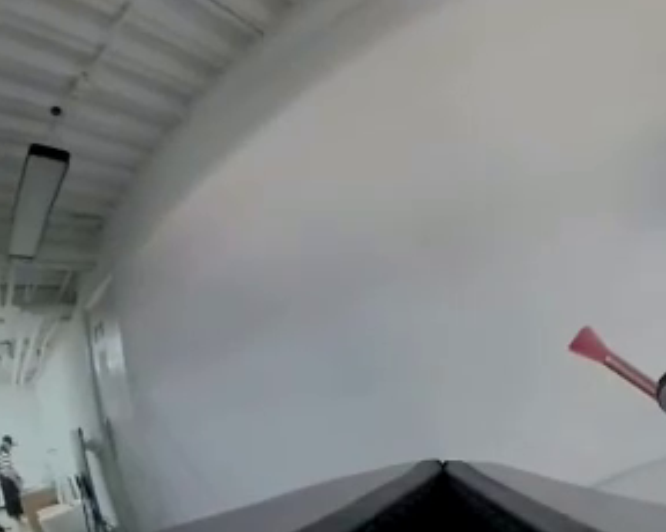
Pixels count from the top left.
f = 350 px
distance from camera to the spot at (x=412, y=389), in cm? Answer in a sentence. The camera sees the spot at (x=412, y=389) at a depth of 83.5 centimeters.
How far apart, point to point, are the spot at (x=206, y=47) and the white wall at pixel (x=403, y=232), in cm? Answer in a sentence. The white wall at pixel (x=403, y=232) lies at a distance from the spot at (x=206, y=47) of about 132.2 centimeters.
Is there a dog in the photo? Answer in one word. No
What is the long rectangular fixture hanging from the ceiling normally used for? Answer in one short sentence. It is normally used to light the room.
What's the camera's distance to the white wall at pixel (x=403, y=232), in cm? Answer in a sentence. In camera coordinates, the white wall at pixel (x=403, y=232) has a depth of 88.7 centimeters.
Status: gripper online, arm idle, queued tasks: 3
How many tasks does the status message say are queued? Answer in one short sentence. The status message says 3 tasks are queued.
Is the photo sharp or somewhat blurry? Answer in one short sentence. The photo is somewhat blurry.
